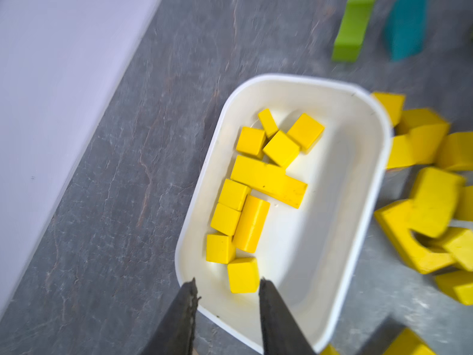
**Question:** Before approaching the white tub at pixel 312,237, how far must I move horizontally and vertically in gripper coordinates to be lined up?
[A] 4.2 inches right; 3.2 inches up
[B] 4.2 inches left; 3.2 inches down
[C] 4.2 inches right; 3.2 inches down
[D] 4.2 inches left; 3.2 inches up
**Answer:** C

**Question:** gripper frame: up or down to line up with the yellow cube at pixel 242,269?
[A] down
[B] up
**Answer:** A

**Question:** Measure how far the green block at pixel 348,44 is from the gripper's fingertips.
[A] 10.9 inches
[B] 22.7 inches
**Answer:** A

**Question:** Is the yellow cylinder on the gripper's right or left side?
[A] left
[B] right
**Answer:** B

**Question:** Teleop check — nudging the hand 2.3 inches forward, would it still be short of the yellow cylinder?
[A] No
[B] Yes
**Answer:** B

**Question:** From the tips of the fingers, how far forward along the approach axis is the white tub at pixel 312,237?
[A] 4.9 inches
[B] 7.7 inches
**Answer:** A

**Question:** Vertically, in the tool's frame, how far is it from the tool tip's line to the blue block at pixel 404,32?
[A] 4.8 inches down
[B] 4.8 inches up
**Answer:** B

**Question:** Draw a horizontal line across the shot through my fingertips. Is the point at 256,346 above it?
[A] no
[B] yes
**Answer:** A

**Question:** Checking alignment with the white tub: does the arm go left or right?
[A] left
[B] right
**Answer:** B

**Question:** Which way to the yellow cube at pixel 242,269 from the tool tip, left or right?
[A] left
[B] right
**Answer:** B

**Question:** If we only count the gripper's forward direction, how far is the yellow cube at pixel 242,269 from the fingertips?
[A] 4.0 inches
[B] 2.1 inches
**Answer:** A

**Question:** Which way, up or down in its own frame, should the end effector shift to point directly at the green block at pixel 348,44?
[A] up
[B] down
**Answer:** A

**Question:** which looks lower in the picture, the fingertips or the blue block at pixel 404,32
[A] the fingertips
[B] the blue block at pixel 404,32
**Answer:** A

